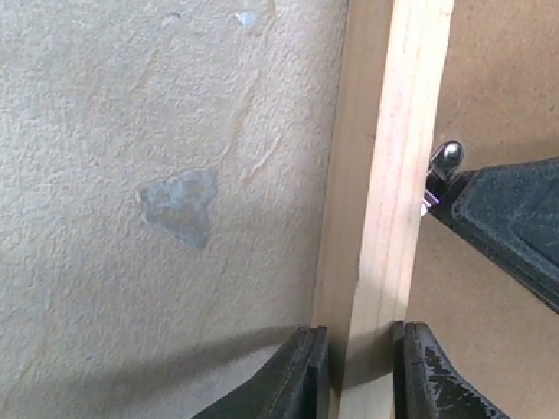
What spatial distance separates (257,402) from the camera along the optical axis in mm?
94

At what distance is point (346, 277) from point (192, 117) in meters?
0.048

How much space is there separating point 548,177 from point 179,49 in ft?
0.261

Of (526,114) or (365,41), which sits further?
(526,114)

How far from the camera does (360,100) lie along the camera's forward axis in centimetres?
13.6

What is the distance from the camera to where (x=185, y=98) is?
5.27 inches

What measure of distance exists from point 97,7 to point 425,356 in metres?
0.089

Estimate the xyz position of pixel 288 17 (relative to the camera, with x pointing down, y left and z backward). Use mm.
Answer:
(-41, -3, -137)

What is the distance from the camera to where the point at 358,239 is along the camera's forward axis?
0.136 m

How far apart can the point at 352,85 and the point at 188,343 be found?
0.070 metres

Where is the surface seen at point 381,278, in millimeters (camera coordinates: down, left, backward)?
(16, -23, -138)

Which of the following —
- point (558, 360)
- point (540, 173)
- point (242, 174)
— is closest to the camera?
point (540, 173)

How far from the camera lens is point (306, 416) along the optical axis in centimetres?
8.8

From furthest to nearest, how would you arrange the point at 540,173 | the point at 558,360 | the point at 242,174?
the point at 558,360
the point at 242,174
the point at 540,173

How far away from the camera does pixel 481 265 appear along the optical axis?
0.166m

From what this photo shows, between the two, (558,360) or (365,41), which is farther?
(558,360)

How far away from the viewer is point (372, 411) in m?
0.148

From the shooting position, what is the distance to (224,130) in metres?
0.138

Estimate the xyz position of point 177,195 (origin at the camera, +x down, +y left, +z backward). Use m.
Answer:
(-0.003, 0.021, -0.139)

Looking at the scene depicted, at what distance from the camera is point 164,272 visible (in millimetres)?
142

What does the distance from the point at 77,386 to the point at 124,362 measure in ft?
0.034

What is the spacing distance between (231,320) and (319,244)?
0.028 metres
